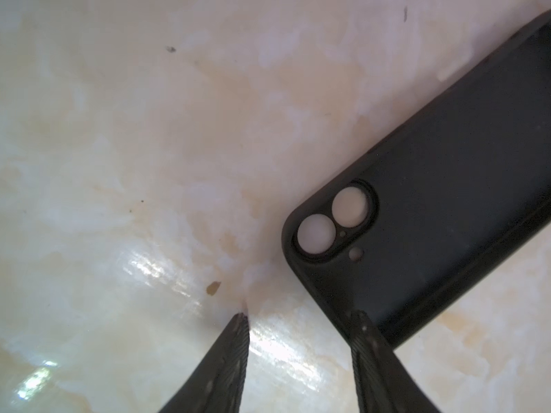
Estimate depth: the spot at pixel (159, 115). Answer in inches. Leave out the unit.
3.4
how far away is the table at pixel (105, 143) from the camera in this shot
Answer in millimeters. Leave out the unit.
88
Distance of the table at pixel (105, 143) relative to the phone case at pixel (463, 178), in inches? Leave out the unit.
5.6
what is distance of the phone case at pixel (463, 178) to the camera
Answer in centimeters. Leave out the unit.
9.3
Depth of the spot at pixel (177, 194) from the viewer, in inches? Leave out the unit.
3.6
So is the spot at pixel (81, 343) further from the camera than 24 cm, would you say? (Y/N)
N
